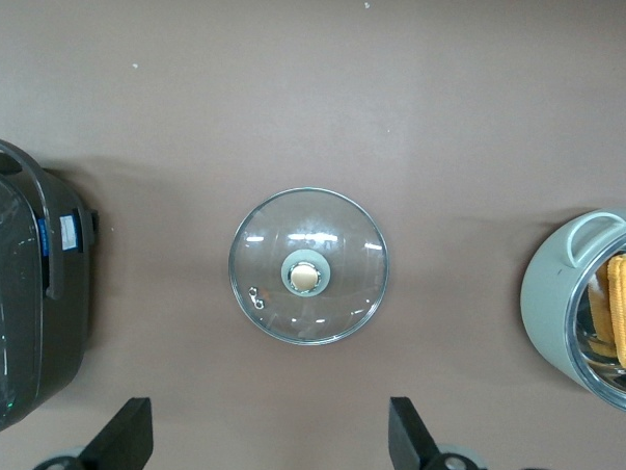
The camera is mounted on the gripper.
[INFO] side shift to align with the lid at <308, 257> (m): right by 0.026
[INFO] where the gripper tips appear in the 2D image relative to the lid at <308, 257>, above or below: below
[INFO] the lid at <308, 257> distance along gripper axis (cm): 40.6
